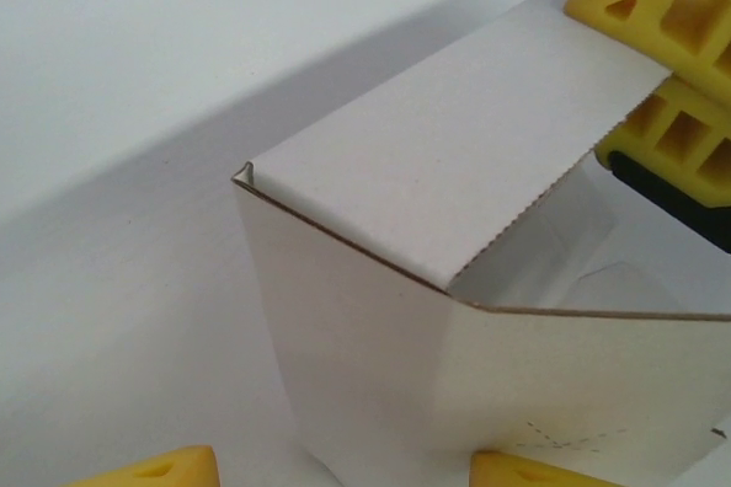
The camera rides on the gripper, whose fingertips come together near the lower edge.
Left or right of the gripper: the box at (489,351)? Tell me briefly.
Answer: Confirmed: right.
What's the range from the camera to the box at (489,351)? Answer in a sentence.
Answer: I'd estimate 2.6 in.
